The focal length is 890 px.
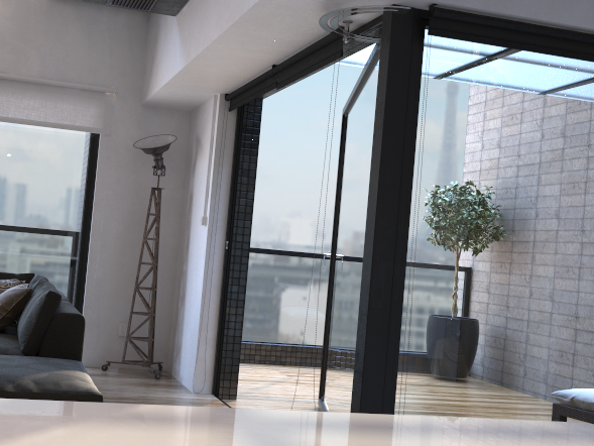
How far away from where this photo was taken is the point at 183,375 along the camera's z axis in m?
6.39

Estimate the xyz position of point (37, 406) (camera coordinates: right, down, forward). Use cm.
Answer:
(-41, 29, 141)

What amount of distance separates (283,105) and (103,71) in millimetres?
38135

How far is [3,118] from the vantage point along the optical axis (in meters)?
6.58

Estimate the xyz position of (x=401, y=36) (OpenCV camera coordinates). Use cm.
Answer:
(43, -77, 371)

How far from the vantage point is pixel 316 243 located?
44.4 meters

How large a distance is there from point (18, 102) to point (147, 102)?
969 mm

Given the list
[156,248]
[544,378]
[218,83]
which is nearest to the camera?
[544,378]

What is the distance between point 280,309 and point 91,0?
3828mm

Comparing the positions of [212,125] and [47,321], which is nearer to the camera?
[47,321]

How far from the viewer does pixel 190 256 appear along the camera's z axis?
655cm

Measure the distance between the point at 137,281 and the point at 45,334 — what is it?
83.4 inches

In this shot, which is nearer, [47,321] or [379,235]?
[379,235]

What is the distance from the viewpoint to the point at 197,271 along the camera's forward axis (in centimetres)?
627

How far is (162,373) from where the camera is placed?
680cm

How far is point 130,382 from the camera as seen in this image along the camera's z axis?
622 centimetres

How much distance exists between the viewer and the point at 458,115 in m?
3.83

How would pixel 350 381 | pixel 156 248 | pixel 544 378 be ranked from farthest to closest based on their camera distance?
pixel 156 248 > pixel 350 381 > pixel 544 378

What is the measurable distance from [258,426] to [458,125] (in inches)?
103

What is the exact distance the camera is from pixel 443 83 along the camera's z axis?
3.81 m

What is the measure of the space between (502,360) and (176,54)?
2.87 meters

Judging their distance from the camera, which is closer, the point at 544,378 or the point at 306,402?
the point at 544,378

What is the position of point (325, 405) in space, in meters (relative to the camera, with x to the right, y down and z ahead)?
(0.18, 1.17, 5.78)
